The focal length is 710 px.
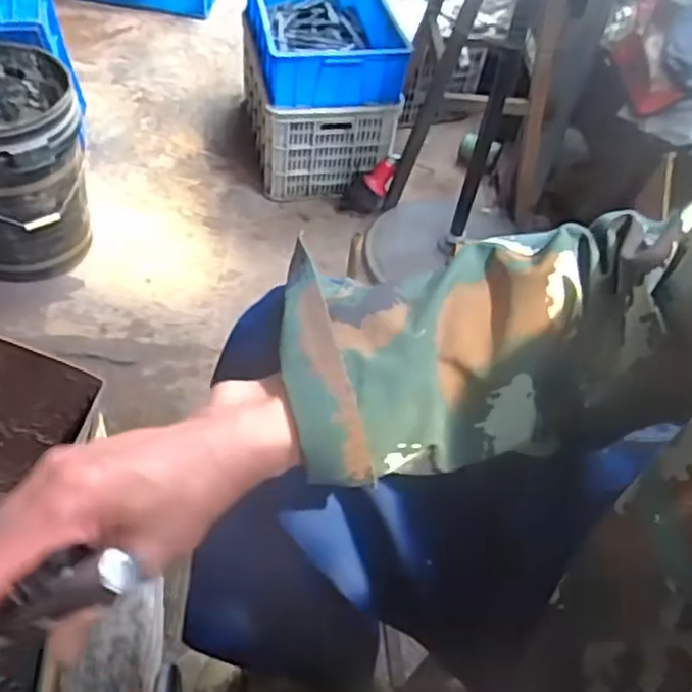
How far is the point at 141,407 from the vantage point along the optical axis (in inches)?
59.51

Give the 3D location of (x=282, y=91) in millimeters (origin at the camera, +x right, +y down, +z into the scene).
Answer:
(-163, -639, 1837)

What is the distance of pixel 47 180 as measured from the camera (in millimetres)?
1584

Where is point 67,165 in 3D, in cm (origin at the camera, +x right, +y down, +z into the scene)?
(-63.4, -40.8, 162.1)

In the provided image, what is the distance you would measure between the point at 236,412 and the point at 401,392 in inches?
3.35

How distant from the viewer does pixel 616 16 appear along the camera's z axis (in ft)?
6.294

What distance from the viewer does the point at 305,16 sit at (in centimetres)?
212.2

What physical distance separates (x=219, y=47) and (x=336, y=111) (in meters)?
0.991

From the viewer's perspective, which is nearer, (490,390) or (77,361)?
(490,390)

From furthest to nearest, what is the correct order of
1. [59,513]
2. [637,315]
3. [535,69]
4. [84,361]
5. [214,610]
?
[535,69], [84,361], [214,610], [637,315], [59,513]

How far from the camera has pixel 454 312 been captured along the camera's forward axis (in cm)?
38.5

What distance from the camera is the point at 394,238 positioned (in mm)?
1918

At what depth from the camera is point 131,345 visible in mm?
1648

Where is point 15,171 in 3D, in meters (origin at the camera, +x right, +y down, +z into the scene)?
(-0.697, -0.365, 1.496)

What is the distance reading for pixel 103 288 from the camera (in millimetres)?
1793

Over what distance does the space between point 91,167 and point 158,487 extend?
1.955 metres

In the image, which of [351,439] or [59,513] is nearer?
[59,513]

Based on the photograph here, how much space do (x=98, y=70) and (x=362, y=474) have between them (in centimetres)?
247.4

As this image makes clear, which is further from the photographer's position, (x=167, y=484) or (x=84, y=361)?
(x=84, y=361)

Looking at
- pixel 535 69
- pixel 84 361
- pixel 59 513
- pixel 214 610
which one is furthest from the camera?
pixel 535 69

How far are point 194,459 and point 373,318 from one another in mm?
117

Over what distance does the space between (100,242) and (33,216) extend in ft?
0.884

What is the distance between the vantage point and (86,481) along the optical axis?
0.308 metres
